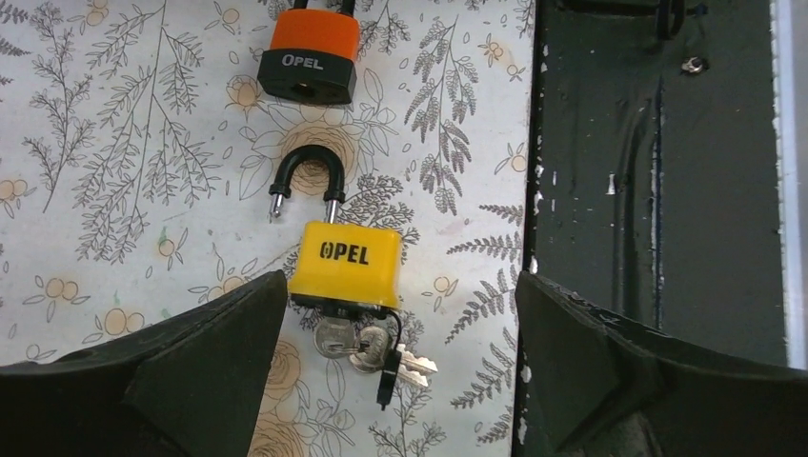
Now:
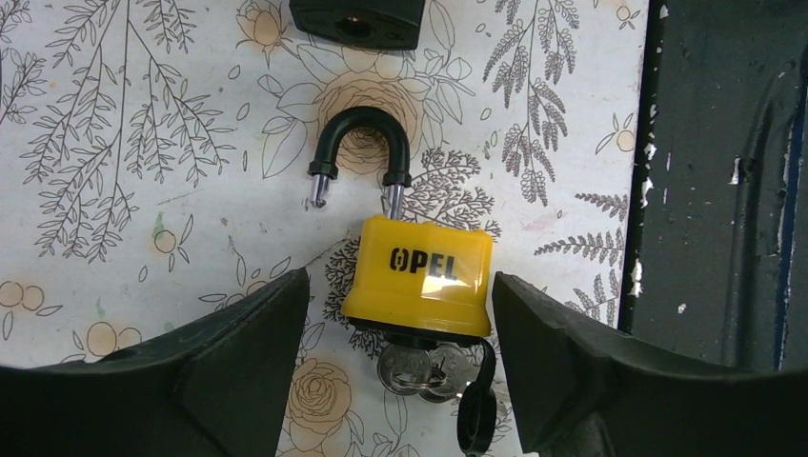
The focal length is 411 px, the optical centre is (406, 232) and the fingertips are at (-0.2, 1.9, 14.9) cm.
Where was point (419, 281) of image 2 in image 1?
[340, 266]
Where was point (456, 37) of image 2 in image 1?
[384, 93]
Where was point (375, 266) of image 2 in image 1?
[309, 255]
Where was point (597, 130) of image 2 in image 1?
[495, 156]
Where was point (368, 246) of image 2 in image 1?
[305, 241]
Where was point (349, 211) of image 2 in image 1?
[301, 223]
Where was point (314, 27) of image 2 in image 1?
[277, 91]
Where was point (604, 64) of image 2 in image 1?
[499, 107]
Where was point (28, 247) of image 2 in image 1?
[70, 253]
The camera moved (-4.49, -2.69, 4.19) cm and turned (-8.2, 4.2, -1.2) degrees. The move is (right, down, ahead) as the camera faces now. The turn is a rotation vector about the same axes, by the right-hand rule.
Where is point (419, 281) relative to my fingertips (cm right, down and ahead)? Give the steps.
In image 1: (340, 266)
Lens distortion: small
Without the rotation = (340, 266) rotated by (8.2, -4.2, 1.2) degrees = (309, 205)
Parallax in x = 309 - 419 = -110 px
Pixels from centre = 309 - 406 = -97 px
Depth = (focal length * move right - pixels from centre * move ahead) / parallax = (411 * (-4.49) - (-97) * 4.19) / (-110) = (-1845.39 - (-406.43)) / (-110) = -1438.96 / (-110) = 13.1 cm
Right of the camera = (x - centre x) * depth / focal length = (419 - 406) * 13.1 / 411 = 0.4 cm
Down from the camera = (y - centre y) * depth / focal length = (281 - 232) * 13.1 / 411 = 1.6 cm
From the fingertips = (right, down, depth) - fingertips = (0.4, 1.6, 13.1) - (-0.2, 1.9, 14.9) = (0.6, -0.3, -1.8) cm
Between the fingers? maybe
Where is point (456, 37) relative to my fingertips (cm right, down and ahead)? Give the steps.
In image 1: (384, 93)
Lens distortion: small
Without the rotation = (384, 93) rotated by (8.2, -4.2, 1.2) degrees = (355, 22)
Parallax in x = 355 - 456 = -101 px
Pixels from centre = 355 - 406 = -51 px
Depth = (focal length * move right - pixels from centre * move ahead) / parallax = (411 * (-4.49) - (-51) * 4.19) / (-101) = (-1845.39 - (-213.69)) / (-101) = -1631.7 / (-101) = 16.2 cm
Right of the camera = (x - centre x) * depth / focal length = (456 - 406) * 16.2 / 411 = 2.0 cm
Down from the camera = (y - centre y) * depth / focal length = (37 - 232) * 16.2 / 411 = -7.7 cm
From the fingertips = (right, down, depth) - fingertips = (2.0, -7.7, 16.2) - (-0.2, 1.9, 14.9) = (2.2, -9.6, 1.3) cm
Between the fingers? no
